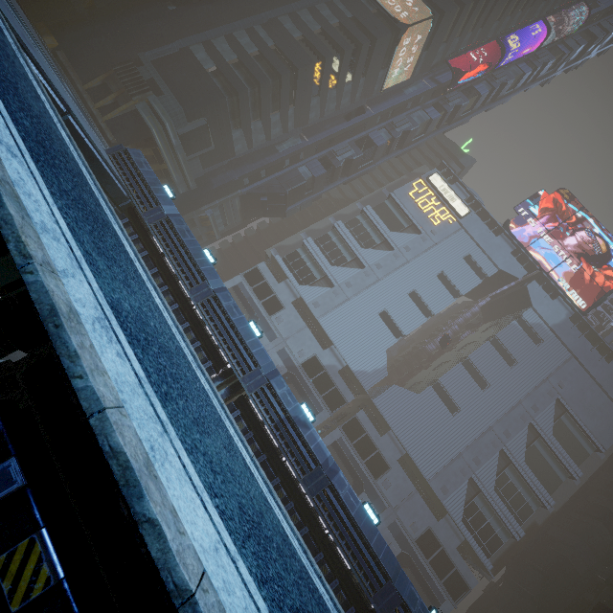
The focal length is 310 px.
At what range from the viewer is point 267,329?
4381 cm

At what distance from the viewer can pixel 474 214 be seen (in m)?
53.2

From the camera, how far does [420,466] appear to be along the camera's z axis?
4025 centimetres

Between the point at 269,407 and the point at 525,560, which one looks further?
the point at 525,560

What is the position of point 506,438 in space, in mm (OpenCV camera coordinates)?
(27590, 18195, 42344)

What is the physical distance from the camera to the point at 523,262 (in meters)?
52.3

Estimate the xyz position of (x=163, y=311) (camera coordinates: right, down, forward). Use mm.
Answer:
(-2942, 108, 6297)

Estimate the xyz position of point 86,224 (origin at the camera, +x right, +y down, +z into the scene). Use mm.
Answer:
(-3222, -1200, 4492)

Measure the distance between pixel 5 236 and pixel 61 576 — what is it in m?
2.61

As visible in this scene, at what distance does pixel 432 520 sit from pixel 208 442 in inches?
1817

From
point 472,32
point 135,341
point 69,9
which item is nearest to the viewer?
point 135,341

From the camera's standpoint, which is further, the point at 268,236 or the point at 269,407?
the point at 268,236

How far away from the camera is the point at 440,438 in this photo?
41531 millimetres

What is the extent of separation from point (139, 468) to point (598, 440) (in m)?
61.9

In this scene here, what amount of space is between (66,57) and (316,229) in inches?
1411

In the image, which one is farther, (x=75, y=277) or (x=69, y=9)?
(x=69, y=9)

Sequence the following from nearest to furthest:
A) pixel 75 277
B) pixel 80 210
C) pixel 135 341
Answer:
pixel 75 277 → pixel 135 341 → pixel 80 210

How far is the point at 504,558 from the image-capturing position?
4066cm

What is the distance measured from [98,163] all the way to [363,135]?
43.8m

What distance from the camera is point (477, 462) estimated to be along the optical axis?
135 feet

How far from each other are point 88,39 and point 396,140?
137ft

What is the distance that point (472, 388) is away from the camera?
144 ft

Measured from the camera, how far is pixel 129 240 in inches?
293
